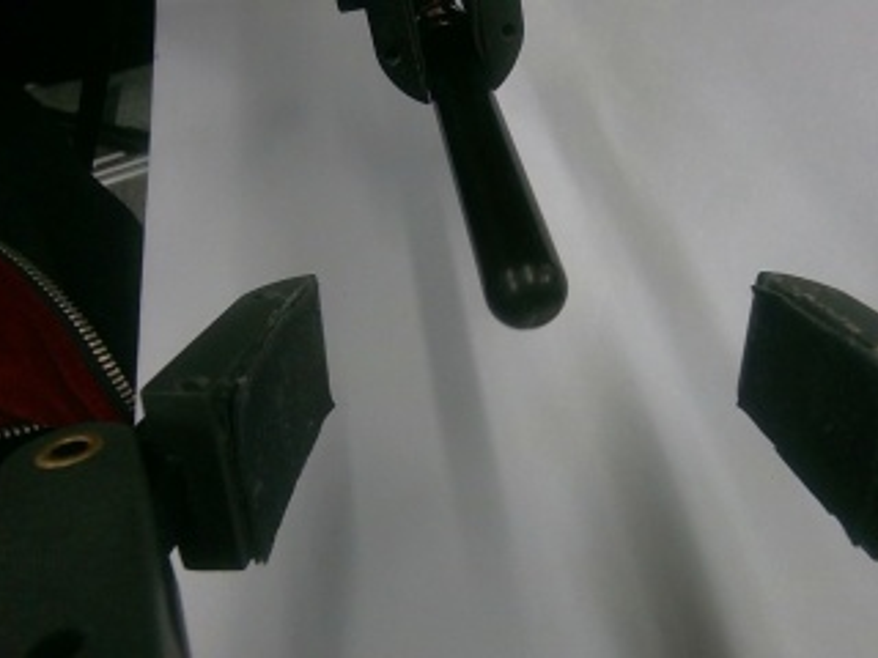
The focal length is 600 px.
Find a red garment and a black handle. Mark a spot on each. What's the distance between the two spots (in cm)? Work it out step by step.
Red garment: at (6, 374), depth: about 16.8 cm
Black handle: at (519, 267), depth: about 8.3 cm
Offset in the image plane: about 14.3 cm
Depth offset = 16.8 - 8.3 = 8.5 cm
Distance = sqrt(offset in the image plane^2 + depth offset^2) = sqrt(14.3^2 + 8.5^2) = 16.6 cm
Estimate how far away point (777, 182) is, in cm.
17.8
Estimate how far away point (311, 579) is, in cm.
14.6
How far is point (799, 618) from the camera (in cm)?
12.6
